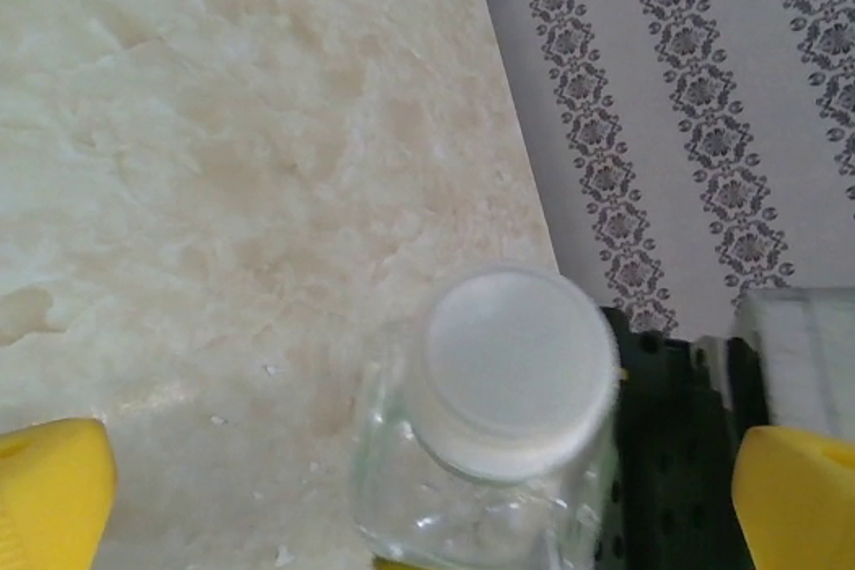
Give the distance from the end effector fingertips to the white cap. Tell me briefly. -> Close to 3.1 cm.
